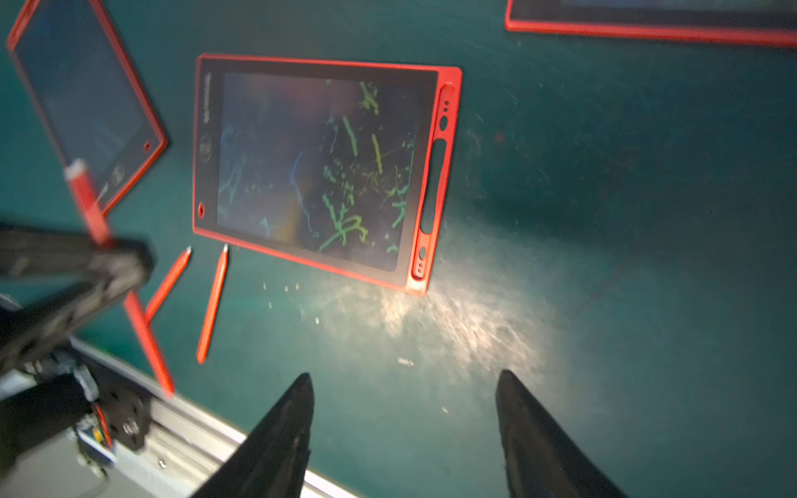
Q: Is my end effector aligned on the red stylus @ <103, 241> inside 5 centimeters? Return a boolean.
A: false
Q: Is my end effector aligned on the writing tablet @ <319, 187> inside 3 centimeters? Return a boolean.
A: false
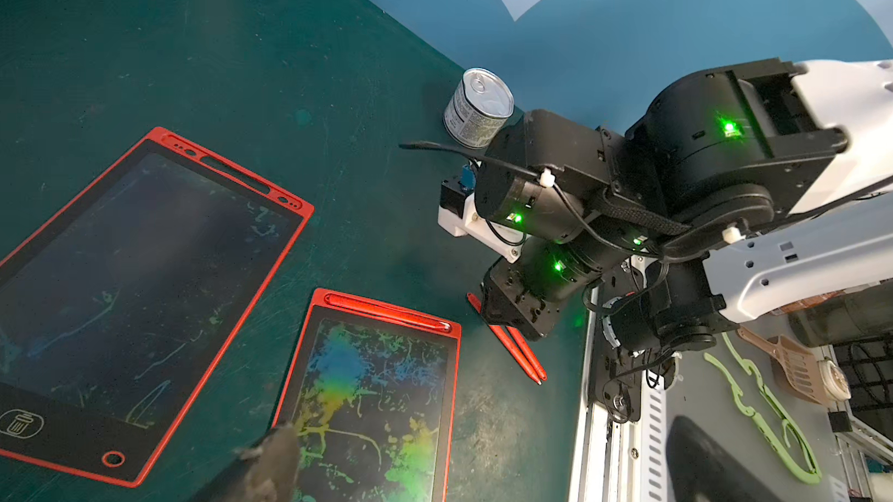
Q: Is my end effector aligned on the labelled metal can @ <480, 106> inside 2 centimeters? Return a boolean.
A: true
